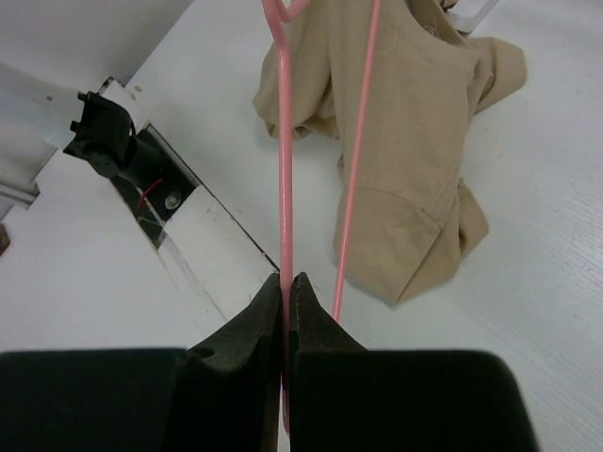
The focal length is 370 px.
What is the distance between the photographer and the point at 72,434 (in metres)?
0.029

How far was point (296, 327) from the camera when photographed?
8.8 centimetres

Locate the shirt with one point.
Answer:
(415,160)

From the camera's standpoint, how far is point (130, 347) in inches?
20.50

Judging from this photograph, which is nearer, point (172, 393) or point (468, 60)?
point (172, 393)

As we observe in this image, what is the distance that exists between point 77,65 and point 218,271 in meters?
0.567

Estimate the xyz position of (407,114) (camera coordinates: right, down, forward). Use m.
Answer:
(0.091, -0.100, 0.325)

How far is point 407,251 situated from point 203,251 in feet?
0.924

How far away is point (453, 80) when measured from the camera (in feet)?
1.016

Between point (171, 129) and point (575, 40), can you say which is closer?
point (575, 40)

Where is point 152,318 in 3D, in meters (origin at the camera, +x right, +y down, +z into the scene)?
(-0.213, 0.127, 0.521)

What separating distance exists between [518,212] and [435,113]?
0.122 meters

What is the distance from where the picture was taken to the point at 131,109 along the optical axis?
69.9cm

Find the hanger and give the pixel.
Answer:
(285, 169)

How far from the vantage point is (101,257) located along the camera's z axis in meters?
0.616

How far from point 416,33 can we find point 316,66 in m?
0.108

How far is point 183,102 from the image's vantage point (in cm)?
63.4

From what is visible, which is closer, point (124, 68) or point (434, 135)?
point (434, 135)

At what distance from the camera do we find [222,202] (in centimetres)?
52.1
